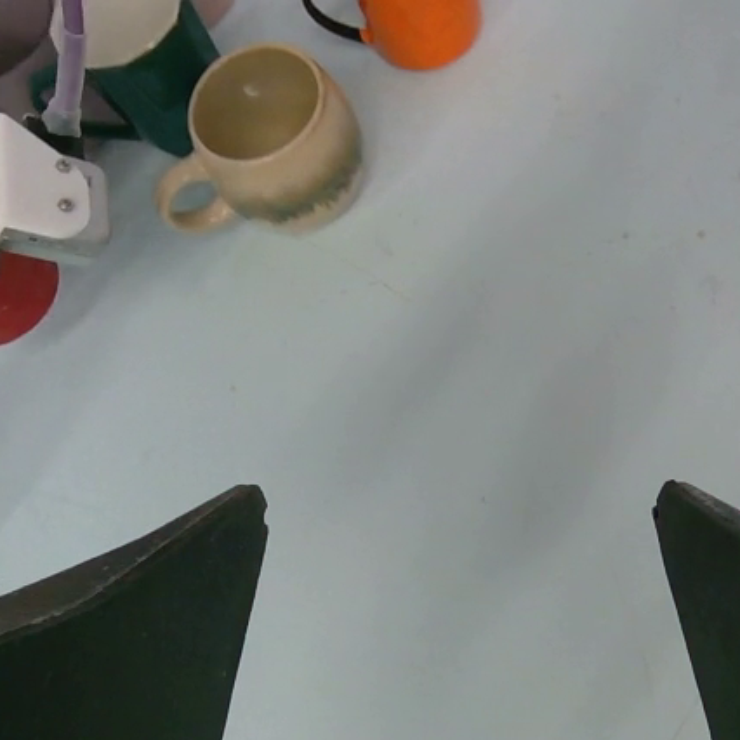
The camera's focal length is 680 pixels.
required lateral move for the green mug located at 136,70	Left
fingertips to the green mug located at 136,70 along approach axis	32.9 centimeters
